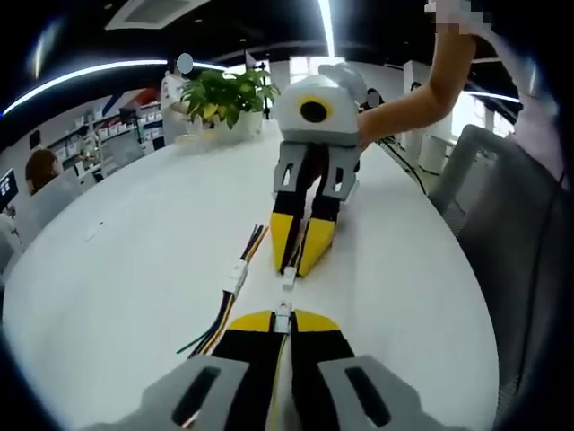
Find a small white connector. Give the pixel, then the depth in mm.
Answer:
(283, 312), 117 mm

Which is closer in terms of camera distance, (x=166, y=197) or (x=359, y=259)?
(x=359, y=259)

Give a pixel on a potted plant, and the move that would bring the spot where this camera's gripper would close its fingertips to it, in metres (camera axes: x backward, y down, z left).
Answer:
(224, 94), offset (-0.396, -0.485, 0.207)

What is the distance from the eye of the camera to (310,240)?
5.90 inches

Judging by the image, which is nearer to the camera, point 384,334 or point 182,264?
point 384,334

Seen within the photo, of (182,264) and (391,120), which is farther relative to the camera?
(391,120)

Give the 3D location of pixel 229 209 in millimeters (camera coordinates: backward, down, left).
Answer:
(-253, -16, 78)

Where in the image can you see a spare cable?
[230, 293]

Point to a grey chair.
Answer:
(507, 224)

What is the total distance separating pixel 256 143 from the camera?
0.632 m

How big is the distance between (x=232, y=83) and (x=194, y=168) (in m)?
0.349

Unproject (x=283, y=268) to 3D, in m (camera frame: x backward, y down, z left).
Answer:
(-0.155, 0.040, 0.002)

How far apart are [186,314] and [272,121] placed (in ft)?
5.220

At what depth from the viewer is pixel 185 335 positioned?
0.354 ft

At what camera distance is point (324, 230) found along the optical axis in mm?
150

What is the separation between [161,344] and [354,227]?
8.83 inches

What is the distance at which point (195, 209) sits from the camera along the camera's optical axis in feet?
0.851

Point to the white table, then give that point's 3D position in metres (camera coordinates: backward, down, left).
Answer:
(126, 261), at (-0.168, 0.050, 0.197)

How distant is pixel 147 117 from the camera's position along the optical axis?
3.362 meters

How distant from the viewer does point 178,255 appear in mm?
180

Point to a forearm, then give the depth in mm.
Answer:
[405, 112], 210 mm

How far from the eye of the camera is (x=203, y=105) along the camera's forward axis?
0.536 metres

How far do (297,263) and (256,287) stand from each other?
40 mm
